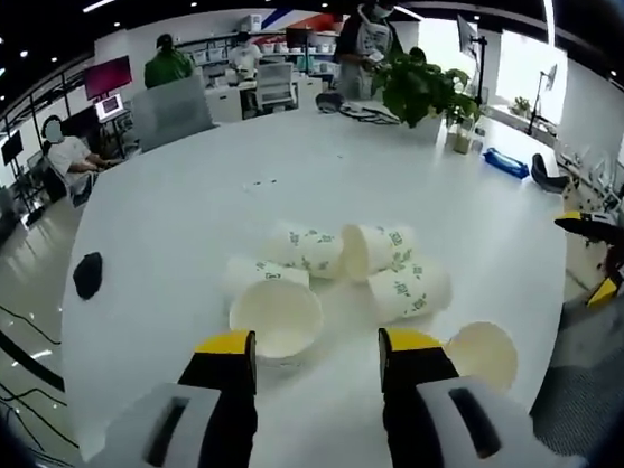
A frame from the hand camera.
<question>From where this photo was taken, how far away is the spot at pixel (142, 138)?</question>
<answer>roughly 40.6 in</answer>
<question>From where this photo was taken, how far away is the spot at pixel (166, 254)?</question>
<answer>roughly 13.3 in</answer>
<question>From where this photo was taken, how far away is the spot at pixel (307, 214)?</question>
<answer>roughly 16.1 in</answer>
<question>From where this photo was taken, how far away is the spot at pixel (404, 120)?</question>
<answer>roughly 26.7 in</answer>
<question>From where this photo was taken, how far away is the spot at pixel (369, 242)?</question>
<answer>roughly 10.1 in</answer>
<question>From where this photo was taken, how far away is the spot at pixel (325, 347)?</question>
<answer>roughly 9.2 in</answer>
